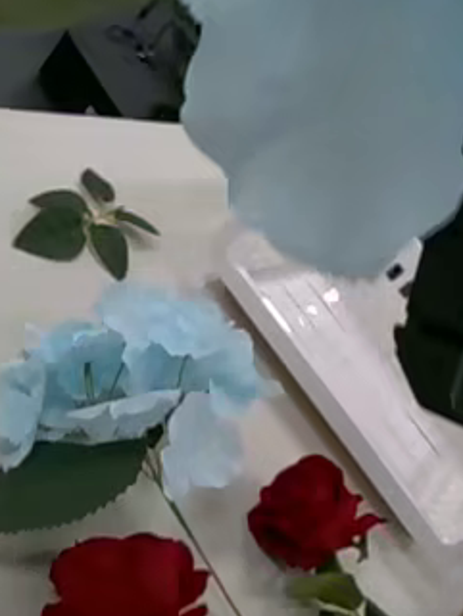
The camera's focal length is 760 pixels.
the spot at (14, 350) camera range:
48.5 cm
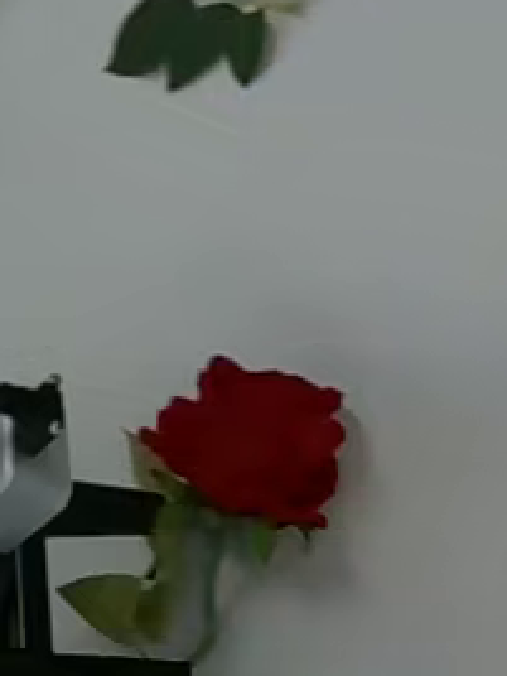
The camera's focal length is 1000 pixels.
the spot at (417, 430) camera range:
42.2 cm
